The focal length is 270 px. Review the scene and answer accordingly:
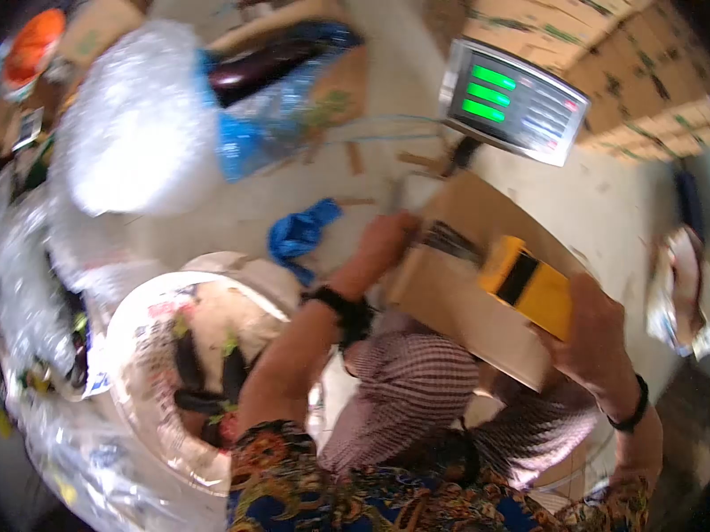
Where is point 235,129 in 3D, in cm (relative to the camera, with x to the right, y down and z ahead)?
(-21.4, -24.8, 41.3)

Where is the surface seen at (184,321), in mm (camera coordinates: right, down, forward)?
(-498, 160, 670)

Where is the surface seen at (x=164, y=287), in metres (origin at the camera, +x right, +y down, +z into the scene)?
(-0.470, 0.052, 0.551)

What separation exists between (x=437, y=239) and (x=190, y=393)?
833 millimetres

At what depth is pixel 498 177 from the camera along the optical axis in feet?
2.193

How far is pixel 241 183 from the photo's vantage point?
64.1 centimetres

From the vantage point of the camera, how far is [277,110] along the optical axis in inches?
16.55

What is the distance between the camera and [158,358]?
2.101ft

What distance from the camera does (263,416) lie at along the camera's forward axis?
0.254m

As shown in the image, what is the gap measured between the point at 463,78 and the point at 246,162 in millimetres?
428

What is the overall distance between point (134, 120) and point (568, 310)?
0.734 meters

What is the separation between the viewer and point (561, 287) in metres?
0.208

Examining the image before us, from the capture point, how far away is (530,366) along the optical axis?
0.289 metres

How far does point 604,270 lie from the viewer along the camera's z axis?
26.64 inches

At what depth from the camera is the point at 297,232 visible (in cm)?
65.1

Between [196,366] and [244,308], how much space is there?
0.895ft

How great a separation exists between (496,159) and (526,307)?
1.998ft
